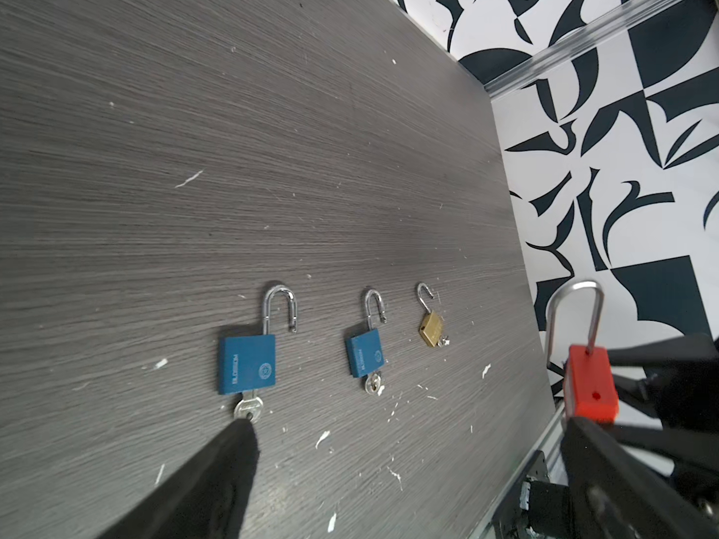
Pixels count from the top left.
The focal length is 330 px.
1. is the key at pixel 248,407 closer than 50 cm to the camera
1: Yes
2: No
1
2. Quick one: depth of the blue padlock at pixel 247,365?
1: 50 cm
2: 24 cm
3: 35 cm
4: 17 cm
2
3. Give me the depth of the small brass padlock at pixel 431,329.
1: 40 cm
2: 58 cm
1
4. Of the point at 308,17 and the point at 104,260, which has the smaller depth?
1: the point at 104,260
2: the point at 308,17
1
